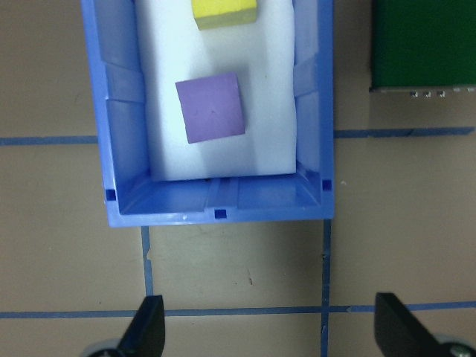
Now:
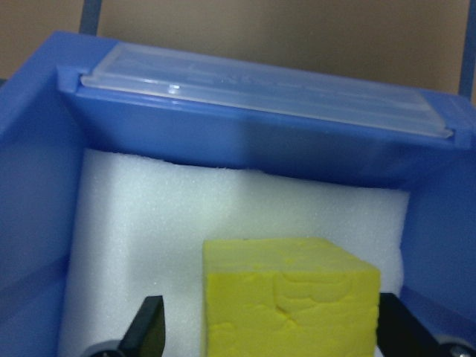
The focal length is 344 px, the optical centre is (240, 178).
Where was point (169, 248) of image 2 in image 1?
out of view
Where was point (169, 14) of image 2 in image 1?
out of view
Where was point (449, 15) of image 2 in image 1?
out of view
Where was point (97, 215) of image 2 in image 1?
out of view
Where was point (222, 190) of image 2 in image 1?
out of view
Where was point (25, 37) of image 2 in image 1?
out of view
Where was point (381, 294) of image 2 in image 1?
on the gripper
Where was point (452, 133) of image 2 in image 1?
out of view
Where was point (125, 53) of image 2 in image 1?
out of view
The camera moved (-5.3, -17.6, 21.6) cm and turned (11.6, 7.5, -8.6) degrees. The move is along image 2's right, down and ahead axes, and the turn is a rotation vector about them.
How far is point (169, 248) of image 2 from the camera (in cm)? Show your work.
In image 1: out of view, so can't triangulate
Estimated depth ≈ 17.2 cm
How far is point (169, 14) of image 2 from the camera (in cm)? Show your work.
In image 1: out of view, so can't triangulate
Estimated depth ≈ 20.4 cm
